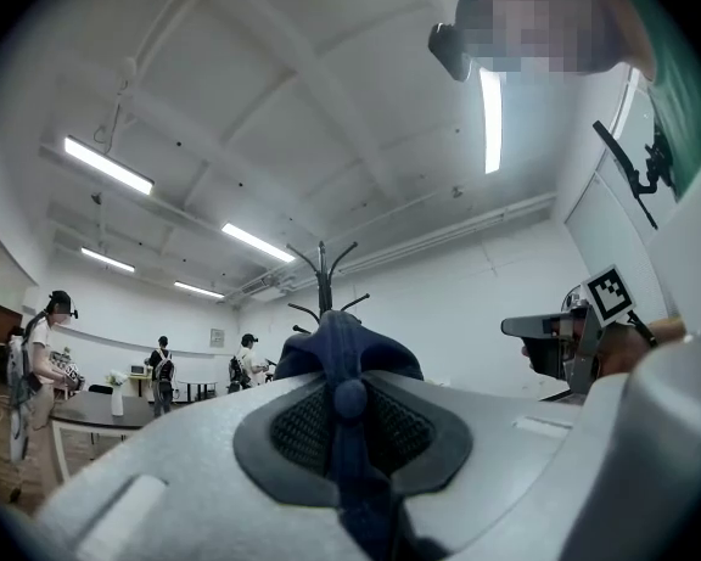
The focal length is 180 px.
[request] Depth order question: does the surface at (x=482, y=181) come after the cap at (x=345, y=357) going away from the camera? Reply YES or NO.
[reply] YES
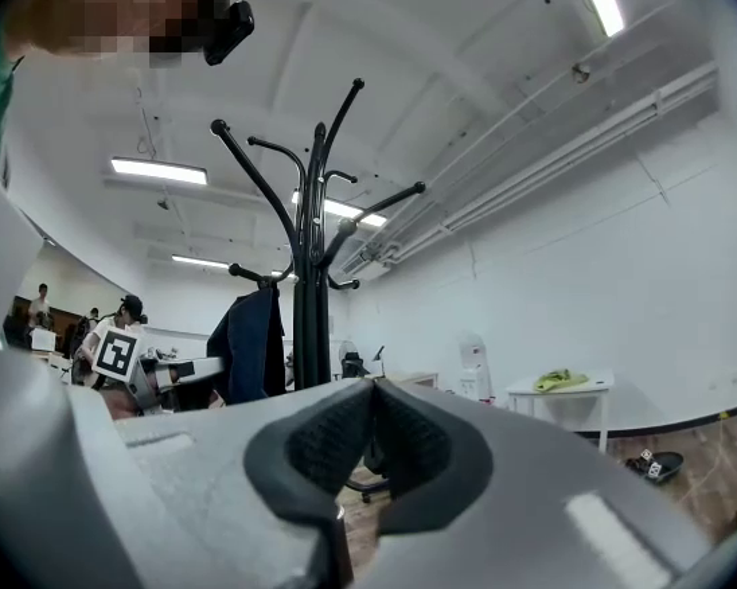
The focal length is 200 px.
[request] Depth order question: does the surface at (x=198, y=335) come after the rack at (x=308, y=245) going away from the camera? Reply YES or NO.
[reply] YES
